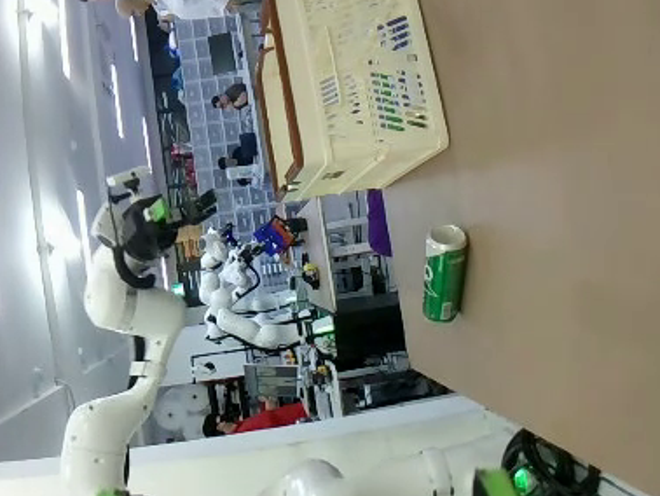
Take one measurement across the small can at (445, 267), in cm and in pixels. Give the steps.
Real size ≈ 13.3 cm
Endpoints: (443, 322), (447, 226)
Size in the image = √((447 - 443)² + (322 - 226)²) = 96 px
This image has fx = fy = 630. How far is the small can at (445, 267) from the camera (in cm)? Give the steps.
Depth = focal length × real size / size in the image = 630 × 13.3 / 96 = 87.3 cm
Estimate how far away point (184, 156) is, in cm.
544.5
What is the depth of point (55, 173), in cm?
404.2
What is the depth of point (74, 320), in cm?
400.9
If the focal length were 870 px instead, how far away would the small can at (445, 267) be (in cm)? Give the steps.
Depth = focal length × real size / size in the image = 870 × 13.3 / 96 = 120.5 cm
